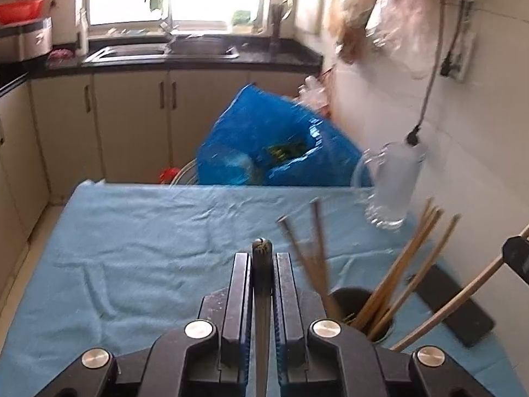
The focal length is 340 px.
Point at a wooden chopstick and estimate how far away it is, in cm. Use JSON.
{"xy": [449, 231], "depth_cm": 29.9}
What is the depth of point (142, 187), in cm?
66.1
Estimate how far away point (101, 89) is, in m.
1.410
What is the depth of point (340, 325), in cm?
8.1
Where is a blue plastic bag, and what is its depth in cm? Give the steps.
Location: (260, 124)
Endpoints: (209, 134), (346, 136)
Apparent size = sqrt((346 - 209)^2 + (136 - 134)^2) = 137 px
Physical size: about 38.0 cm
Distance = focal length * physical size / apparent size = 340 * 38.0 / 137 = 94.3 cm
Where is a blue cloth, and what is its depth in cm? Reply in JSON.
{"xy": [127, 268], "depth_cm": 47.3}
